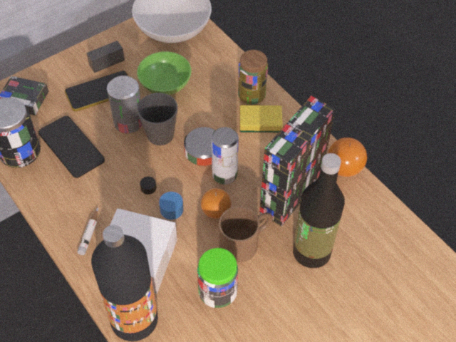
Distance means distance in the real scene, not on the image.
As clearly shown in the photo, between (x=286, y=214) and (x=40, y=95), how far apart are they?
2.044 ft

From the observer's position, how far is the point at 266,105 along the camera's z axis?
5.129 ft

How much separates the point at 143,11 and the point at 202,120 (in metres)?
0.361

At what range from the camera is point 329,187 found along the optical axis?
46.05 inches

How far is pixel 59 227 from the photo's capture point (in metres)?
1.406

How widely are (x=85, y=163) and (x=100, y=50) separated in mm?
301

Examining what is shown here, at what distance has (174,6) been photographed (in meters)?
1.766

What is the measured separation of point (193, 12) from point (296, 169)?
25.47 inches

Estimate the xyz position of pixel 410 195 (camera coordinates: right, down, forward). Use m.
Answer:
(0.583, 0.079, 2.245)

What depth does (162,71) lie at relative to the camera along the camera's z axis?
1.646 meters

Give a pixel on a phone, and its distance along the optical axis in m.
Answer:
(90, 92), 1.604 m

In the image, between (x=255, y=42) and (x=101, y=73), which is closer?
(x=101, y=73)

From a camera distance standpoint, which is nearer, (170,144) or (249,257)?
(249,257)

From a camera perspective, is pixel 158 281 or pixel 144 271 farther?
pixel 158 281

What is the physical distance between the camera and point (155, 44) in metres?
1.706

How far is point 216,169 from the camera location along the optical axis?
1.430 m

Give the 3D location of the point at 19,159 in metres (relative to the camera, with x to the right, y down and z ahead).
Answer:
(-0.434, -0.024, 1.462)

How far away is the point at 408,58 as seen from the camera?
2596 mm
